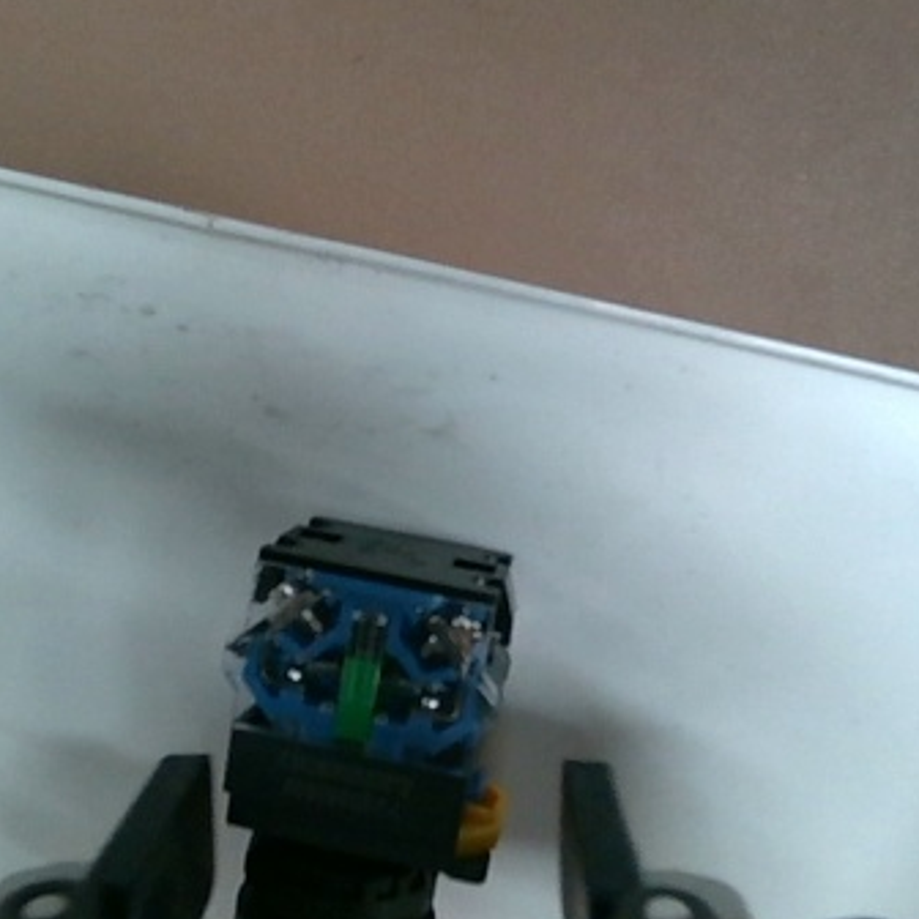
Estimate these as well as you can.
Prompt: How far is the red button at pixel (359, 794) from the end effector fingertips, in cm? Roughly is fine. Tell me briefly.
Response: Straight-line range from the fingertips to the red button at pixel (359, 794): 3 cm.

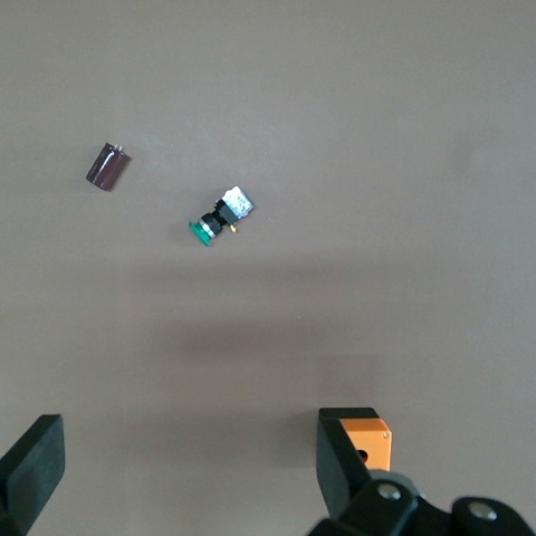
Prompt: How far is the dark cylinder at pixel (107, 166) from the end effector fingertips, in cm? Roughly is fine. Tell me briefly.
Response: Straight-line range from the fingertips to the dark cylinder at pixel (107, 166): 42 cm.

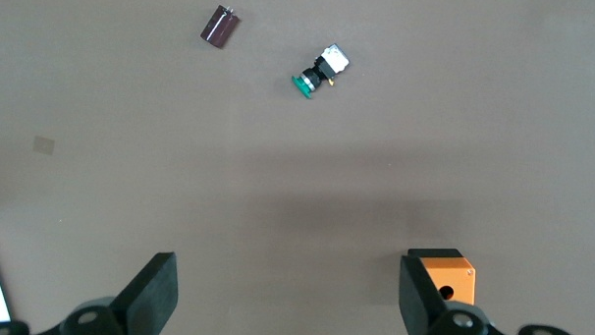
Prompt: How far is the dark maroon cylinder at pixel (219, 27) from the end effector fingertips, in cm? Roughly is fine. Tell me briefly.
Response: Straight-line range from the fingertips to the dark maroon cylinder at pixel (219, 27): 42 cm.

